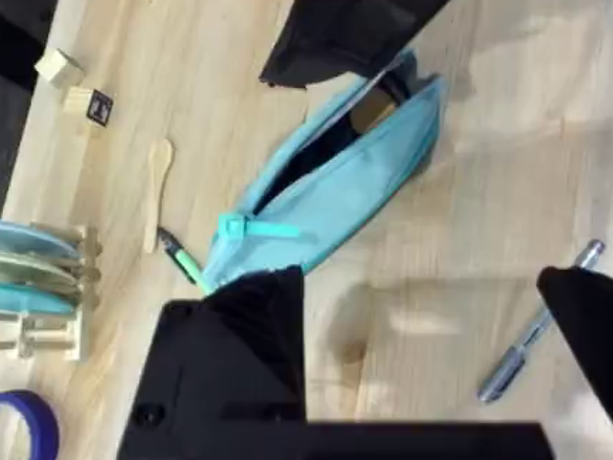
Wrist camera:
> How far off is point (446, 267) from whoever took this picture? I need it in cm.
40.6 cm
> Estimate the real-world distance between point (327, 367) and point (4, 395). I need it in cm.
30.4 cm
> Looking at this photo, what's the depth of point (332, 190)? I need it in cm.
36.5 cm
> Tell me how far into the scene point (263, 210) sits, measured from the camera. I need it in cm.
35.6 cm
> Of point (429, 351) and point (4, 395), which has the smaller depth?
Point (429, 351)
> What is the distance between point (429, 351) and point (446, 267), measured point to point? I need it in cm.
6.6 cm
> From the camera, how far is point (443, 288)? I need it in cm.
40.3 cm
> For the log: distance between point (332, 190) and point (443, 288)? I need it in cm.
12.1 cm
